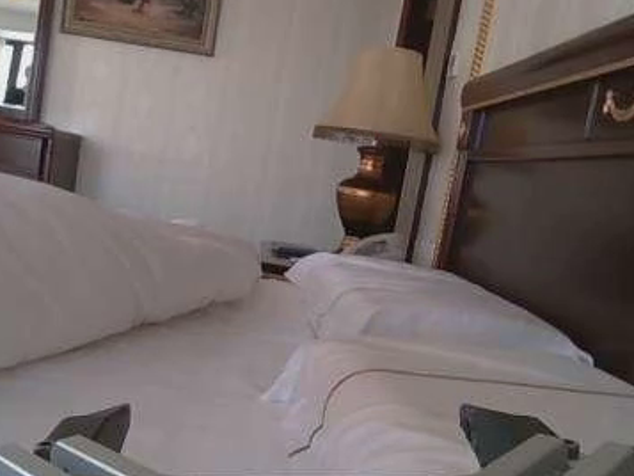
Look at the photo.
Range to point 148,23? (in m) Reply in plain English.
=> It's 3.59 m away.
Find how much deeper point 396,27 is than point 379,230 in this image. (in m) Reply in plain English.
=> It's 1.24 m farther away.
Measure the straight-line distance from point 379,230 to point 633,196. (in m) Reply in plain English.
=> Roughly 1.40 m in a straight line.
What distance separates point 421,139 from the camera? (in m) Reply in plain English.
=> I'd estimate 2.33 m.
